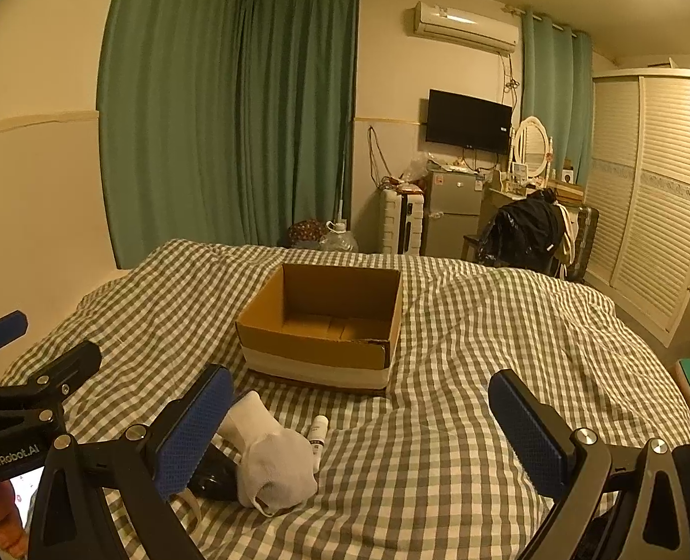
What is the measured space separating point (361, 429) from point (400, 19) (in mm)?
2715

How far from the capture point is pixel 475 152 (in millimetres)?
2188

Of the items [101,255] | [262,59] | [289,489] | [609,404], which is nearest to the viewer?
[289,489]

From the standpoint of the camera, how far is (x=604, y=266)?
2006 millimetres

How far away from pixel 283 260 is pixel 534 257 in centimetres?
122.1

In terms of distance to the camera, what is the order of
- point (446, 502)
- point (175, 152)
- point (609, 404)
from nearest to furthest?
point (446, 502)
point (609, 404)
point (175, 152)

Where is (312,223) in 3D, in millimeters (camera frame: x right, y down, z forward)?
(-261, -452, 2455)

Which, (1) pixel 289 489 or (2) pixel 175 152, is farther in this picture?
(2) pixel 175 152

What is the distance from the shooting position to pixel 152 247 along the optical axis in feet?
3.906

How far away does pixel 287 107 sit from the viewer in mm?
2124

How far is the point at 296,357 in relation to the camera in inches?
15.85

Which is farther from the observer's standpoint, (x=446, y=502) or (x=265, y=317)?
(x=265, y=317)

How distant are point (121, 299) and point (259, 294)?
0.254 metres

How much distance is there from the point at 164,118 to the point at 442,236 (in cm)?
189.3

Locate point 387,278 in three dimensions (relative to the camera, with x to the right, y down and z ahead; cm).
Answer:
(7.3, -0.3, 52.7)

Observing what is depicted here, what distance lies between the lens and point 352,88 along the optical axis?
6.712ft

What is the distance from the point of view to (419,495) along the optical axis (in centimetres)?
19.7

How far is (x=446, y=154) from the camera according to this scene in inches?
87.00

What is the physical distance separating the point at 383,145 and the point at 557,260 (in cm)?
151.4

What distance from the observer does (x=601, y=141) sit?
1872mm

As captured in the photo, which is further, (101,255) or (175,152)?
(175,152)

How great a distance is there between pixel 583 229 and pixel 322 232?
2.232 m

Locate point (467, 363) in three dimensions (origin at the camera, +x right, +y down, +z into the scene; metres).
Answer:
(0.177, 0.122, 0.409)
